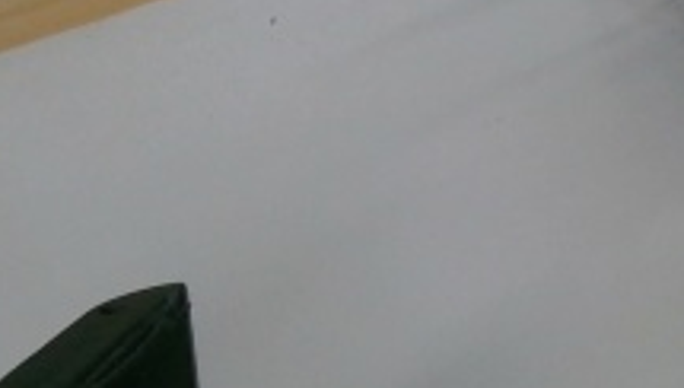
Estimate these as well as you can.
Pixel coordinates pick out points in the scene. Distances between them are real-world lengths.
**How far is the spot at [593, 348] from the spot at [462, 291]?**
5 centimeters

**Is the spot at [462, 291] less than 14 centimeters out from the lens? (yes/no)**
no

**Quick check: how far is the spot at [39, 236] from the spot at [39, 4]?**
20 centimeters

**Tell me how much more distant the spot at [39, 4] is than the spot at [599, 275].**
18 centimeters

**Would you say the spot at [17, 33] is behind the spot at [119, 192], depth-wise, from the camera's view? (yes/no)**
yes

**Checking: how far is the spot at [593, 348] from my camera right now?**
22 centimeters

**The spot at [39, 236] — depth?**
27 centimeters

